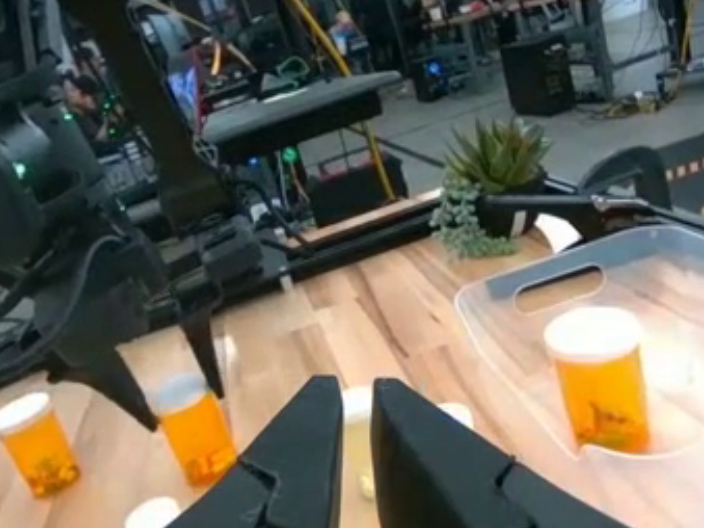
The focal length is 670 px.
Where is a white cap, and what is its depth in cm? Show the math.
Location: (597, 333)
Edge pixels: (545, 334), (642, 334)
Apparent size = 642 - 545 = 97 px
Actual size ~ 4.9 cm
Depth = focal length * actual size / apparent size = 670 * 4.9 / 97 = 33.8 cm
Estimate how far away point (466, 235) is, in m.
0.675
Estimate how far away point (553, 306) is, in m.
0.529
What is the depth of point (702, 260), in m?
0.505
